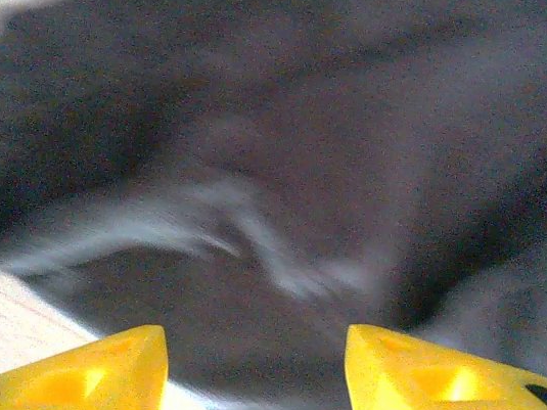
1. Give the depth of the blurred grey cloth at (269, 152) relative to the camera. [m] Number only.
0.122
2. So how far away from us is the spot at pixel (399, 189) in this picture, in m? Number only.
0.141
3. Estimate the distance that separates the blurred grey cloth at (269, 152) and the spot at pixel (111, 43). [m] Number only.
0.053
4. how far away is the spot at pixel (542, 386) from the spot at pixel (20, 199)
[m] Number only.
0.123
5. How far into the scene is the spot at pixel (111, 43), counting from the camera, in m? Number only.
0.097
6. camera to the spot at pixel (208, 200) distance pls
[m] Number only.
0.120
